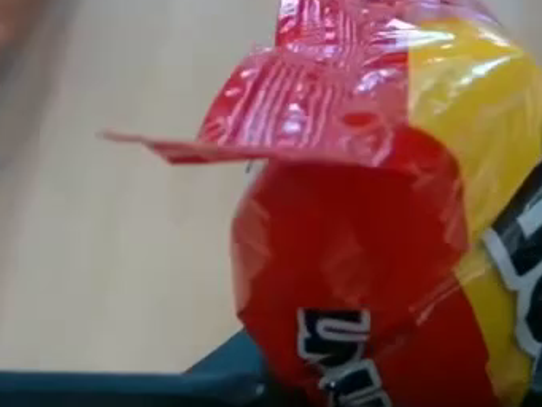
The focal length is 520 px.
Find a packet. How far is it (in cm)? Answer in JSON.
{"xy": [394, 115], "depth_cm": 5.0}
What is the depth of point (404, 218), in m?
0.050
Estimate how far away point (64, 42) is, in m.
0.265
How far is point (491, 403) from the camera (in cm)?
5.8
